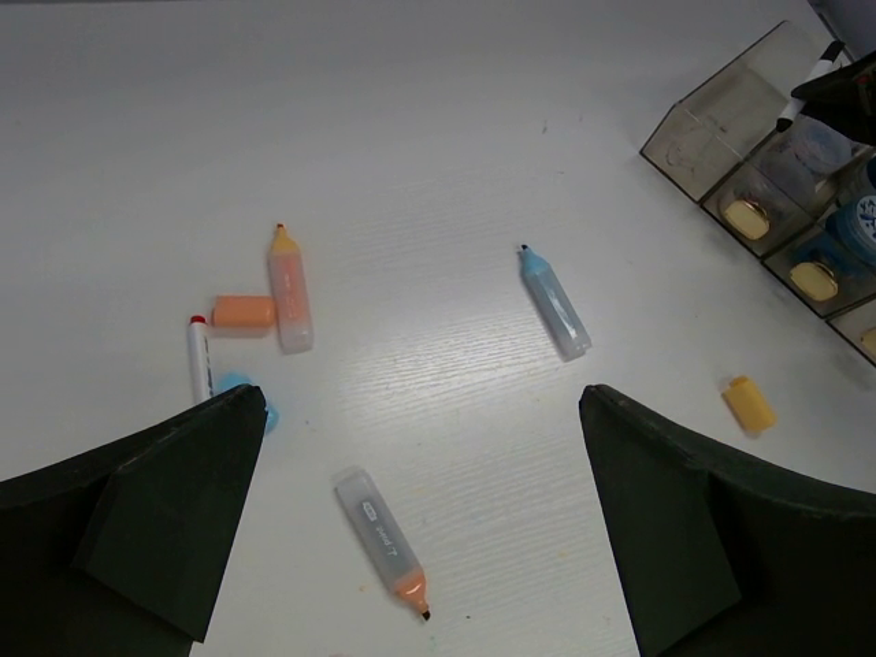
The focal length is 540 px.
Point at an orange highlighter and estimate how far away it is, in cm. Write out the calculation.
Pixel: (403, 575)
Endpoints: (345, 472), (427, 619)
Span in the image = sqrt((427 - 345)^2 + (619 - 472)^2) = 168 px
True span ≈ 10.6 cm
Depth = focal length * true span / span in the image = 540 * 10.6 / 168 = 34.1 cm
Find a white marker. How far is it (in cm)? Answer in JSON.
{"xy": [199, 352], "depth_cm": 36.9}
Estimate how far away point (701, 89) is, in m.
0.50
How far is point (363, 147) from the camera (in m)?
0.47
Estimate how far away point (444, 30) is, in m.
0.54
